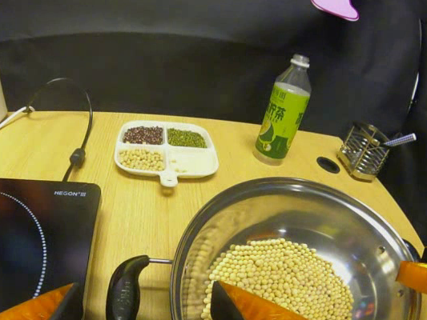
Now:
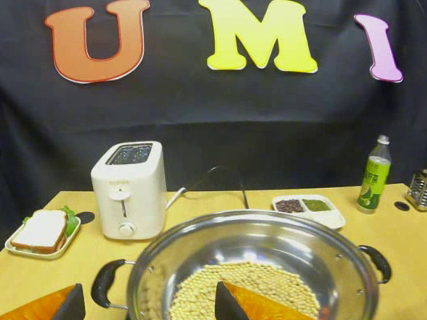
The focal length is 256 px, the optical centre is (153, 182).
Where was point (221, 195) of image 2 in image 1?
[69, 116]
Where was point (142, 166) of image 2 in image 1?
out of view
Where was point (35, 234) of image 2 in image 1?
out of view
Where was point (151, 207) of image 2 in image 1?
out of view
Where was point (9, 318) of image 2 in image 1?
on the gripper
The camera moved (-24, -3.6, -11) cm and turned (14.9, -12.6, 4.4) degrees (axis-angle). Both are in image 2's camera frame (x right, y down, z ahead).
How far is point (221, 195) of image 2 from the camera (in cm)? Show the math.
In image 1: (69, 116)
Lens distortion: too large to triangulate
Estimated depth ≈ 64.3 cm
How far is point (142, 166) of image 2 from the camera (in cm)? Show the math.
In image 1: out of view, so can't triangulate
Estimated depth ≈ 45.8 cm
